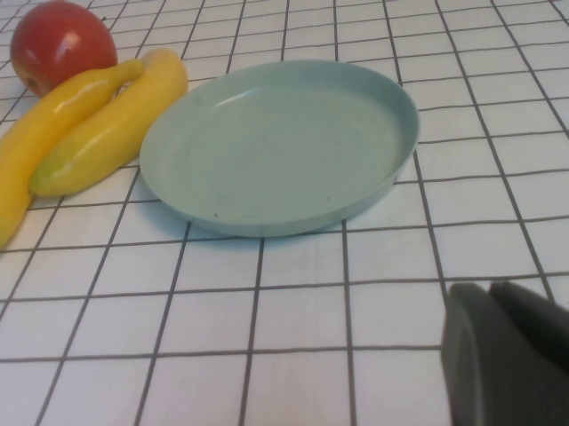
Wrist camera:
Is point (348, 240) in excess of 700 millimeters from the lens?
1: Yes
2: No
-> 2
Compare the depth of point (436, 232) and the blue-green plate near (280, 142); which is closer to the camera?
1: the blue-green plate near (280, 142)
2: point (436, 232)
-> 2
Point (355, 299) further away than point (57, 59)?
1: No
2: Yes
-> 1
